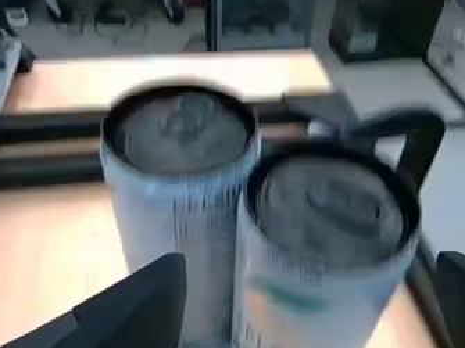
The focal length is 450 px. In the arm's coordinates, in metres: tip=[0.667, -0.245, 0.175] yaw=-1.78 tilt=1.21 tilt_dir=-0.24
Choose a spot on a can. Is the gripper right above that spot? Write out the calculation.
Can: at (181, 139)
Spot straight below the gripper: below the image
Gap right in the image ≈ -0.041 m
Gap up in the image ≈ 0.061 m
Image right, in the arm's axes = (cos(yaw), sin(yaw)) = (cos(-1.78), sin(-1.78)) = (-0.208, -0.978)
Image up, in the arm's axes = (-sin(yaw), cos(yaw)) = (0.978, -0.208)
Move = gap right × image right + gap up × image up = -0.041 × (-0.208, -0.978) + 0.061 × (0.978, -0.208) = (0.068, 0.027) m
New position = tip + move = (0.667, -0.245) + (0.068, 0.027) = (0.735, -0.218) m
Length of the move = √(0.068² + 0.027²) = 0.073 m
Lined up (within 0.02 m)? 0.073 ≥ 0.02, so no
